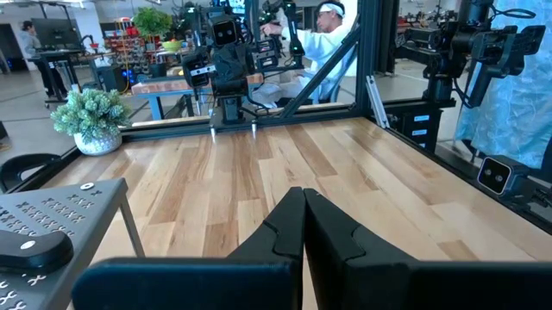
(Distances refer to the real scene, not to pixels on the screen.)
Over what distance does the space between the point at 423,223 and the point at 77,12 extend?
17.848 feet

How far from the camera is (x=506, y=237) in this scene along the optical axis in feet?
1.073

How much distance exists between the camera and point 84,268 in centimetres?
15.1

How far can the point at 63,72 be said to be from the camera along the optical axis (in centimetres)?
457.6

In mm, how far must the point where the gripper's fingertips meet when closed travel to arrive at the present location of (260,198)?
337

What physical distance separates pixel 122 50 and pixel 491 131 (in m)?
4.742

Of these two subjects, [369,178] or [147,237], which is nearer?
[147,237]

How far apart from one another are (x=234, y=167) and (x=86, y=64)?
526.2 centimetres

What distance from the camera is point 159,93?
5.875ft

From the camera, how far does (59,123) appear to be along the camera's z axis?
1.910 ft

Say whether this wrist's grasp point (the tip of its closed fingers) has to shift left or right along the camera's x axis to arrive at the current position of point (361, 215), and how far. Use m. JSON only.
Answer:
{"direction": "right", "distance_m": 0.105}

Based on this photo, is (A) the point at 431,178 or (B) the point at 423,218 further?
(A) the point at 431,178

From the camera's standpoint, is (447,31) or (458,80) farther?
(458,80)

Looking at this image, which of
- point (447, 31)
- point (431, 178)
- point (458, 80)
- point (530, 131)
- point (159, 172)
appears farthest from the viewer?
point (530, 131)

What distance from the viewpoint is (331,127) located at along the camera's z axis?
2.380 feet

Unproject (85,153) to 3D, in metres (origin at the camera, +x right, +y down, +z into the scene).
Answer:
(-0.450, -0.009, 0.649)

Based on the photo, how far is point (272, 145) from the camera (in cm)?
64.3

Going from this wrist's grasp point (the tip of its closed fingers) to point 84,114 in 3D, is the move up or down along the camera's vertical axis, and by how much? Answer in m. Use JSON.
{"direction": "up", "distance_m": 0.111}

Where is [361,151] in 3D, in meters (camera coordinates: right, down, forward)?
(0.174, -0.014, 0.580)

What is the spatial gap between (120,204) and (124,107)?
1.654 ft

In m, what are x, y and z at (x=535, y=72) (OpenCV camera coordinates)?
(1.808, -0.597, 1.943)

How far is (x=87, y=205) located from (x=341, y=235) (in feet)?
0.642

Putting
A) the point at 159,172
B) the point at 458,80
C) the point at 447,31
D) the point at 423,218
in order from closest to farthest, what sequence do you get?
the point at 423,218, the point at 159,172, the point at 447,31, the point at 458,80

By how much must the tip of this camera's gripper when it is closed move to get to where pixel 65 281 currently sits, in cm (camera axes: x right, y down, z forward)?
(-11.4, 4.2, 2.6)

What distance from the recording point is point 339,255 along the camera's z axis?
62 millimetres

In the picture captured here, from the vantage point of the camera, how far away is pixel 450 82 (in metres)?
0.790

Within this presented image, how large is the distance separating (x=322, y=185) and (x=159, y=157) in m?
0.376
